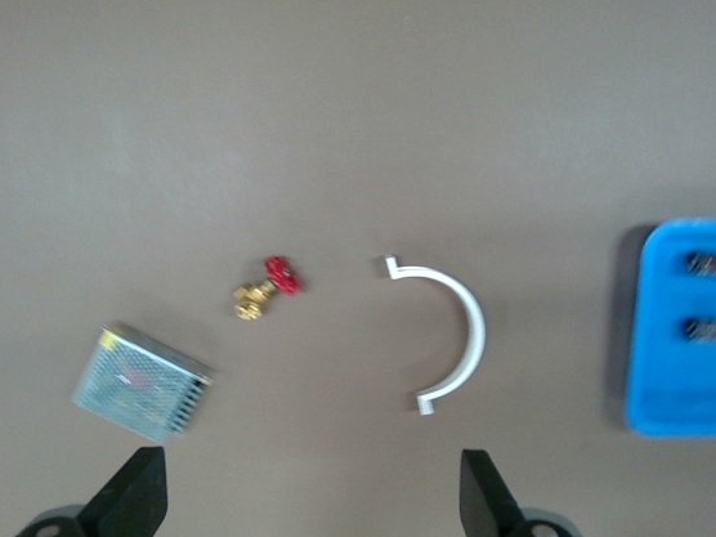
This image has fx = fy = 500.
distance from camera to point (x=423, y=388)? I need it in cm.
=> 62
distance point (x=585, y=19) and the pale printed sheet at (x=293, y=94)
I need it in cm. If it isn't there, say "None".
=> None
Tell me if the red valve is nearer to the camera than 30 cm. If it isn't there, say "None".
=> no
